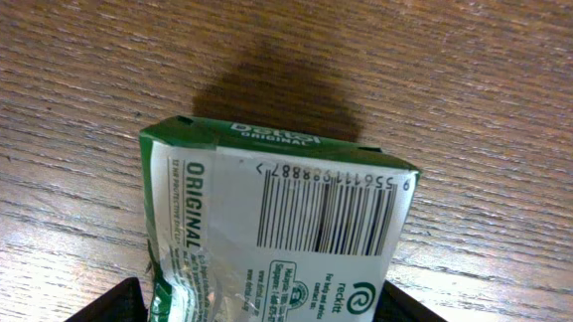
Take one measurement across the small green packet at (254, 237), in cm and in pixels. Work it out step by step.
Actual size ≈ 5.0 cm
Opposite edges: (149, 237), (398, 237)
Size in pixels = 398 - 149 = 249 px
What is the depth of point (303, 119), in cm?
8.4
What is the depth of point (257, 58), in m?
0.080
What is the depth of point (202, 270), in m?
0.064
